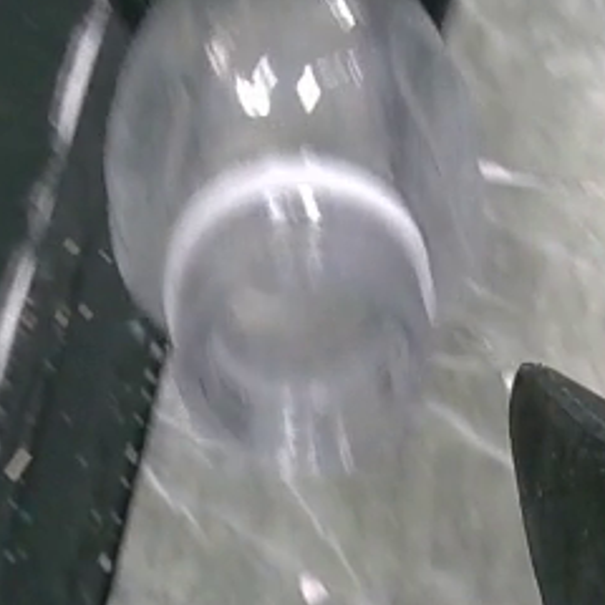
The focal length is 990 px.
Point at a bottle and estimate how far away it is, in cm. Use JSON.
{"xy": [293, 175], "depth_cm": 10.6}
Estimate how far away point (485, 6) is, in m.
0.43
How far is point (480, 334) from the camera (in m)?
0.38
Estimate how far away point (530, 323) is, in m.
0.38
